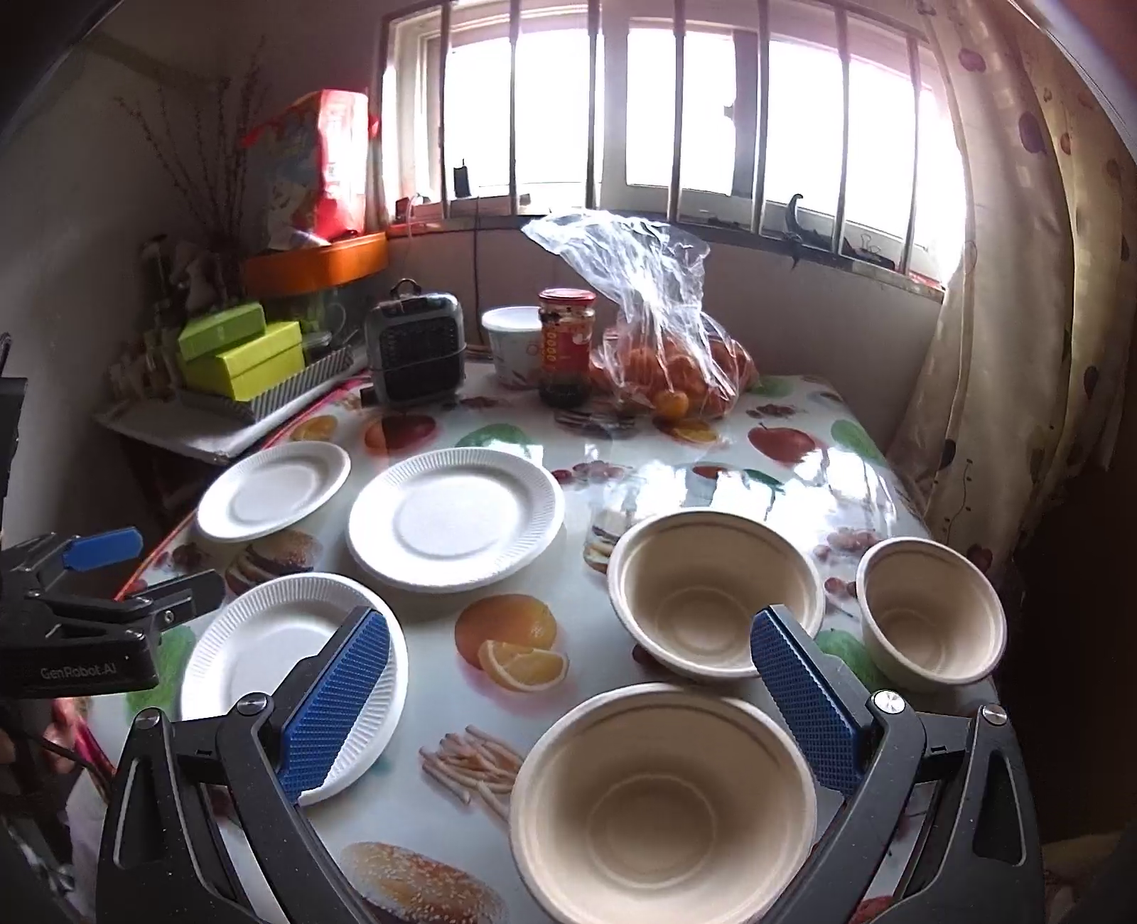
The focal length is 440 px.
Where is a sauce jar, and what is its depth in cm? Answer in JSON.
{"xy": [566, 313], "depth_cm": 45.2}
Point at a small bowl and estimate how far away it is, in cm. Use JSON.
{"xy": [665, 803], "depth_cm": 17.2}
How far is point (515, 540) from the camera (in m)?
0.319
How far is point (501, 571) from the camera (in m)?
0.283
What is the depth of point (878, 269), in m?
0.524
